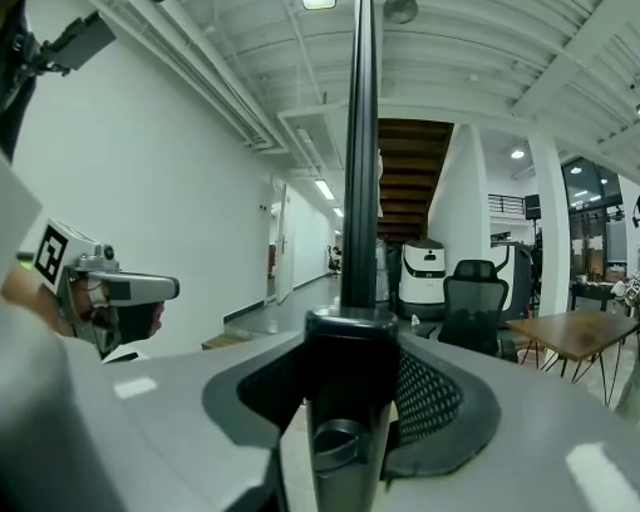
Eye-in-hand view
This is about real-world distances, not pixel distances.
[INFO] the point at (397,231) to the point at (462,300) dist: 230.9 cm
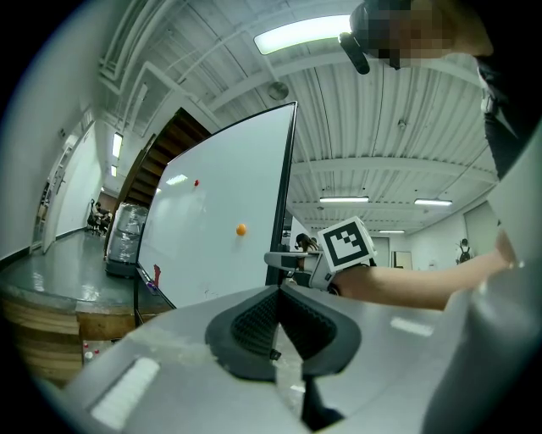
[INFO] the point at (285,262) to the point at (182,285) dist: 42.2 cm
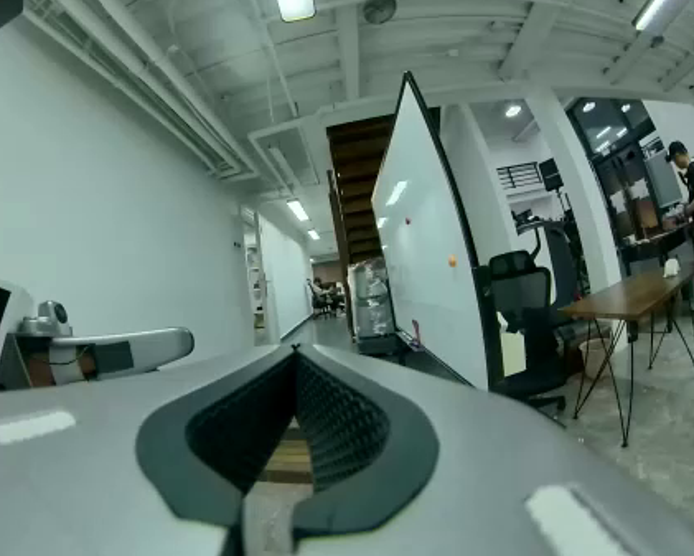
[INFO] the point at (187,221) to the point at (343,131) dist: 179.4 cm
